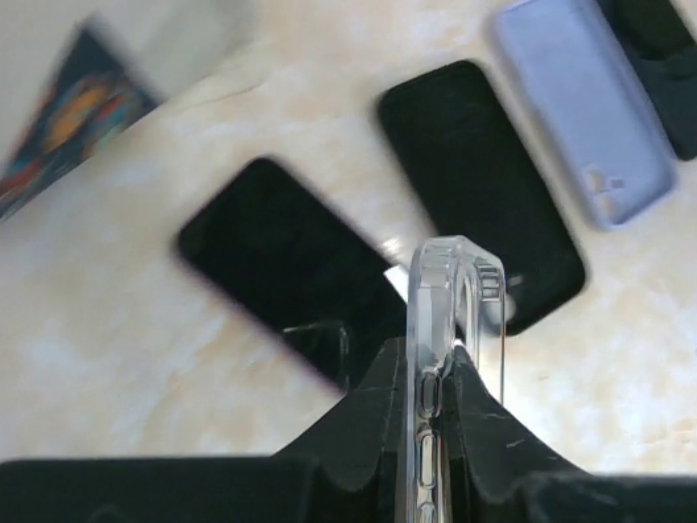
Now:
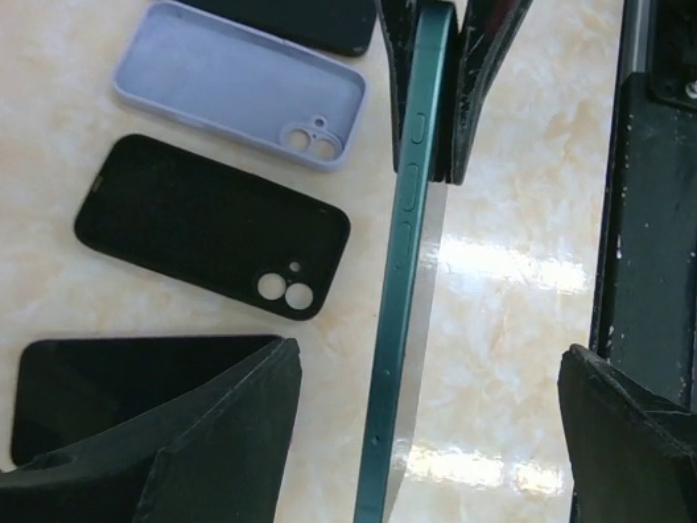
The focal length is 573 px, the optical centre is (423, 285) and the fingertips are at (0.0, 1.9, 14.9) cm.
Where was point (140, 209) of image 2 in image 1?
[437, 128]
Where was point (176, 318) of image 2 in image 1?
[391, 240]
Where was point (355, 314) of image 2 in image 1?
[529, 362]
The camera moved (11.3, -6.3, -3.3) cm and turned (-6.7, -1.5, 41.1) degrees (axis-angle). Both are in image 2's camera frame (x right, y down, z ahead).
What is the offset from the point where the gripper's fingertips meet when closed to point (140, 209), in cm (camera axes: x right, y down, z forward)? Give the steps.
Same point in image 1: (437, 128)
Lens distortion: small
Corrected for the turn = (437, 128) rotated by (6.7, 1.5, -41.1) degrees = (317, 85)
Disparity in x = 317 - 140 = 177 px
Pixels from centre = 317 - 423 = -106 px
Depth = (focal length · move right - pixels from centre · move ahead) / disparity = (573 · 11.3 - (-106) · (-3.3)) / 177 = (6474.9 - 349.8) / 177 = 6125.1 / 177 = 34.6 cm
Right of the camera ≈ -17.2 cm
Down from the camera ≈ -4.7 cm
From the fingertips = (right, down, depth) - fingertips = (-17.2, -4.7, 34.6) - (0.0, 1.9, 14.9) = (-17.2, -6.6, 19.7) cm
Between the fingers? no
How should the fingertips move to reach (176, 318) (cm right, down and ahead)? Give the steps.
Same point in image 1: (391, 240)
Lens distortion: small
Corrected for the turn = (391, 240) rotated by (6.7, 1.5, -41.1) degrees = (359, 205)
Disparity in x = 359 - 176 = 183 px
Pixels from centre = 359 - 423 = -64 px
Depth = (focal length · move right - pixels from centre · move ahead) / disparity = (573 · 11.3 - (-64) · (-3.3)) / 183 = (6474.9 - 211.2) / 183 = 6263.7 / 183 = 34.2 cm
Right of the camera ≈ -14.9 cm
Down from the camera ≈ 2.0 cm
From the fingertips = (right, down, depth) - fingertips = (-14.9, 2.0, 34.2) - (0.0, 1.9, 14.9) = (-14.9, 0.1, 19.3) cm
Between the fingers? no
